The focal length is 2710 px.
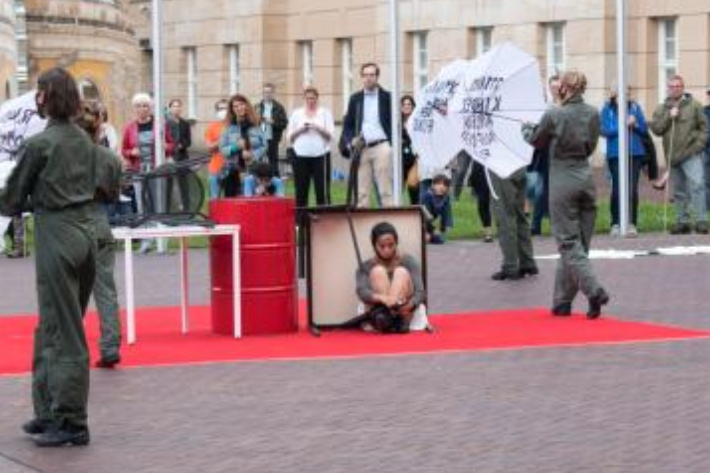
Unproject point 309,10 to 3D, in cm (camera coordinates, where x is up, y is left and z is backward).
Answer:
(494, 100, -5911)

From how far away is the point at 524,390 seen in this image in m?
15.6

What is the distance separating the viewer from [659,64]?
152 ft

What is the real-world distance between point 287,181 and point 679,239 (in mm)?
13976

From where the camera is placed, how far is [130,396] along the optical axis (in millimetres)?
15835

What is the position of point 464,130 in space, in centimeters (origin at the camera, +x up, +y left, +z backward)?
(93, -96, -2376)

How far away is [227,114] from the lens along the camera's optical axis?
32326 mm

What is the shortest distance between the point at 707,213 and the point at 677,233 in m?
0.41

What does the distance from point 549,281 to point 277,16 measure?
3686 cm

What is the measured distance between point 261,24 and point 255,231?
41.2 m

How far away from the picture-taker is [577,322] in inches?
789

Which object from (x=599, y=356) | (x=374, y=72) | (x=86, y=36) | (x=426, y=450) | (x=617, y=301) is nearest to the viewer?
(x=426, y=450)

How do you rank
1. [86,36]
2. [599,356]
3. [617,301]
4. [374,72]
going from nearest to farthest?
1. [599,356]
2. [617,301]
3. [374,72]
4. [86,36]

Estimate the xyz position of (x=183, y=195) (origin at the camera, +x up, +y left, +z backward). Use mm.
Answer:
(398, 1671, -26449)

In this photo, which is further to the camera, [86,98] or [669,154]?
[669,154]

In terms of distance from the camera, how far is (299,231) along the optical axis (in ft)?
66.0

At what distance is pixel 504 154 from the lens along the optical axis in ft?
76.7

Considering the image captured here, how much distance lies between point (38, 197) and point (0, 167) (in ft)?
15.8

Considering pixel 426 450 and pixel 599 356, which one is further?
pixel 599 356

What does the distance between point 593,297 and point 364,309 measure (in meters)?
1.74

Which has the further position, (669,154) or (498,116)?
(669,154)

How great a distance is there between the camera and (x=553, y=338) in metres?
18.8

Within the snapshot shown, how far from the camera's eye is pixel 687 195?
101 feet
